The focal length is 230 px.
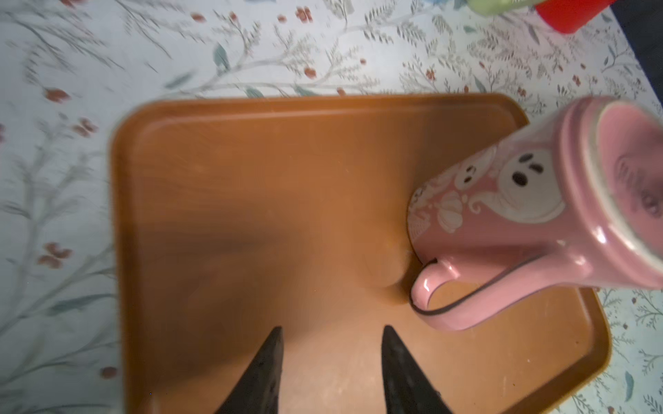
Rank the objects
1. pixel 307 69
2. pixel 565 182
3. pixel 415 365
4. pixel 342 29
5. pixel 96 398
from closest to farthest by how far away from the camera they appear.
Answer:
pixel 415 365 < pixel 565 182 < pixel 96 398 < pixel 307 69 < pixel 342 29

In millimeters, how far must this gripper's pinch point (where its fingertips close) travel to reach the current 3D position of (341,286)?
77

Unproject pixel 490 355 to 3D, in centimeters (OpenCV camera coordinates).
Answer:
(13.2, 11.5, 19.3)

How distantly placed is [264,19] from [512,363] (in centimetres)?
35.4

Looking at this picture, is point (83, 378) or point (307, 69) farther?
point (307, 69)

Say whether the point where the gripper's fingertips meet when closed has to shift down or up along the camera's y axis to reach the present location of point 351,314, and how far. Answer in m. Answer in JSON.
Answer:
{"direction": "down", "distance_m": 0.022}

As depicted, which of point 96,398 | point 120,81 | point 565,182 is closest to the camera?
point 565,182

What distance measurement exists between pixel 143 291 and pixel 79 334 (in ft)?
0.114

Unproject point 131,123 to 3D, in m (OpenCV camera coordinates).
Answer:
(-0.127, -0.050, 0.147)

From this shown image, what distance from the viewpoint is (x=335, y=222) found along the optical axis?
0.590 feet

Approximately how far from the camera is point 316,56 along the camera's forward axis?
0.215 meters

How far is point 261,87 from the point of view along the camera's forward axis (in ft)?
0.630

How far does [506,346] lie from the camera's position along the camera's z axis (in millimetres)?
199

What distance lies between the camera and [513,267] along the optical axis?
115mm

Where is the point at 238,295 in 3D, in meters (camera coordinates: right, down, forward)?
(-0.060, 0.053, 0.150)

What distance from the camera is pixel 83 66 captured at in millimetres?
158

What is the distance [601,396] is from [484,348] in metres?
0.144

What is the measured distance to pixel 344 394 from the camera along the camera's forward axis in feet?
0.508

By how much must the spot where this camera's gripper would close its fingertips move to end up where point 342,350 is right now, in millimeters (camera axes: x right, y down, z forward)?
(8, 41, 67)

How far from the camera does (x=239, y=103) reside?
171 mm

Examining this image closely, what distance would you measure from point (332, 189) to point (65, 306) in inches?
6.72

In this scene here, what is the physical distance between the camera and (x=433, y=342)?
0.594 ft

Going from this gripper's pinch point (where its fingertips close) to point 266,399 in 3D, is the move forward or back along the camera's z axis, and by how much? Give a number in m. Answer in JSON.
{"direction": "back", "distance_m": 0.022}

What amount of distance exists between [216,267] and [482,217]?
16.5 cm

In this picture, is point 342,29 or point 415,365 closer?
point 415,365

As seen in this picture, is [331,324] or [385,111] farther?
[385,111]

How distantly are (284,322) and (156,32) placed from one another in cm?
22.3
